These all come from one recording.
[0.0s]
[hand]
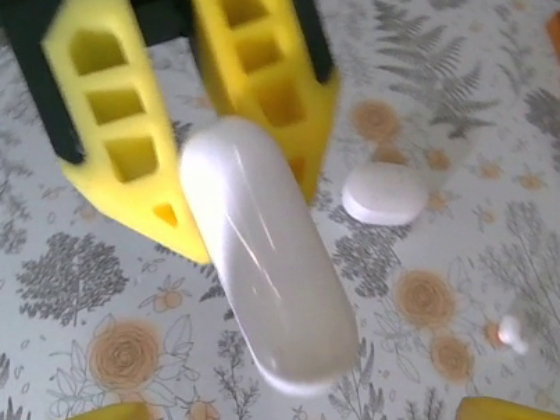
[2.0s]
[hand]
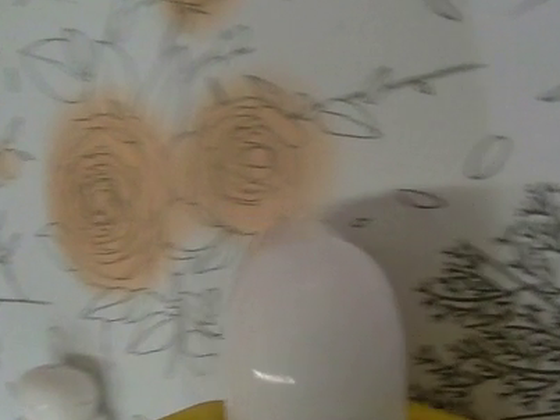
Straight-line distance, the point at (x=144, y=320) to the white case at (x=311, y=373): 6.8 cm.
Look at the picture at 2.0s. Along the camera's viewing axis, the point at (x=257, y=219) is 10.4 cm out.
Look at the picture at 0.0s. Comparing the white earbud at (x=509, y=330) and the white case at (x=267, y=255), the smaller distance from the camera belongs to the white case.
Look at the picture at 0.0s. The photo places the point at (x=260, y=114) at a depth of 12.6 cm.
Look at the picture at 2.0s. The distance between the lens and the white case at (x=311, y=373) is 6.7 cm.
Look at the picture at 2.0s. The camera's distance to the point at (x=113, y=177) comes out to 12.5 cm.
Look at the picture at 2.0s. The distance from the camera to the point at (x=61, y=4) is 12.9 cm.
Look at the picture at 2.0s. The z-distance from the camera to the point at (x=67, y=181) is 13.5 cm.
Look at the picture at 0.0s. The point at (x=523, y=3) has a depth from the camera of 52.8 cm.
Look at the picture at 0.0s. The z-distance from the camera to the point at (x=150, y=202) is 12.0 cm.
